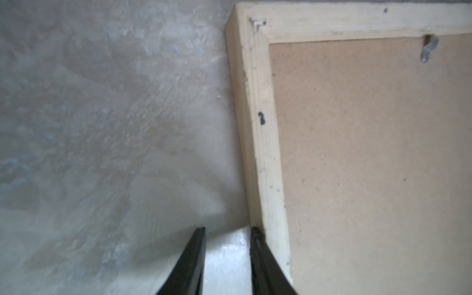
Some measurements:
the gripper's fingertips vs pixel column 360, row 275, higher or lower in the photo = higher
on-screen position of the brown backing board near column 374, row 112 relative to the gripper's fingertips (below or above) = above
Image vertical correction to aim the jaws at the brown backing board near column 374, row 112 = up
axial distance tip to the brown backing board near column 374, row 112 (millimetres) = 46
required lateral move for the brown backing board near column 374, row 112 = right
